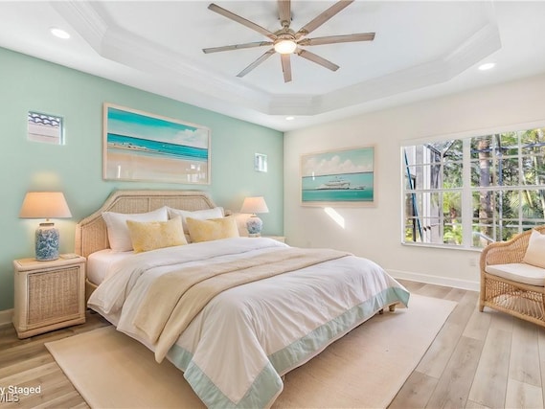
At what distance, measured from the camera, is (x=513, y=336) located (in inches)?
99.8

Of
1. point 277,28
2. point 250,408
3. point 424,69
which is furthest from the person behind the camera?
point 424,69

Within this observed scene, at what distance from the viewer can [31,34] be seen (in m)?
2.43

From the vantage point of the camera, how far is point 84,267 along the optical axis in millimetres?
2690

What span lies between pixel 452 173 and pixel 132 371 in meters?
4.37

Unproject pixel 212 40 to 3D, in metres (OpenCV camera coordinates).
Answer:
(-0.62, -1.67, 2.94)

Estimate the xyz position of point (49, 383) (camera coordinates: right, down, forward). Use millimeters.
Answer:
(-1421, 1140, 1784)

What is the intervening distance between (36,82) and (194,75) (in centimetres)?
164

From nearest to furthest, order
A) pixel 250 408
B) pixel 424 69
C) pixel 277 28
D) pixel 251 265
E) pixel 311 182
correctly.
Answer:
pixel 250 408 → pixel 251 265 → pixel 277 28 → pixel 424 69 → pixel 311 182

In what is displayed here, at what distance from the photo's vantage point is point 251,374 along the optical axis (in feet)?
4.81

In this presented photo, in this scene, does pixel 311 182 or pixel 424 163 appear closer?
pixel 424 163

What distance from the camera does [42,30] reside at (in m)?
2.38

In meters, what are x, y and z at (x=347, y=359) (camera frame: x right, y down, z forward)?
(0.54, 1.13, 2.15)

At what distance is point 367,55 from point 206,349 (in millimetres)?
3342

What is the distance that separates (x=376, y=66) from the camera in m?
3.62

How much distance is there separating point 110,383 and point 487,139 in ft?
15.5

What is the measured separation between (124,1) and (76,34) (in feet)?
1.72

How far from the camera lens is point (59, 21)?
7.49ft

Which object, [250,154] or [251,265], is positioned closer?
[251,265]

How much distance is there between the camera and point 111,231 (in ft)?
9.90

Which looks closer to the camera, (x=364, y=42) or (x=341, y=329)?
(x=341, y=329)

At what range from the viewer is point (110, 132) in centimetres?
334

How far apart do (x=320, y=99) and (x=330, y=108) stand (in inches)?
9.9
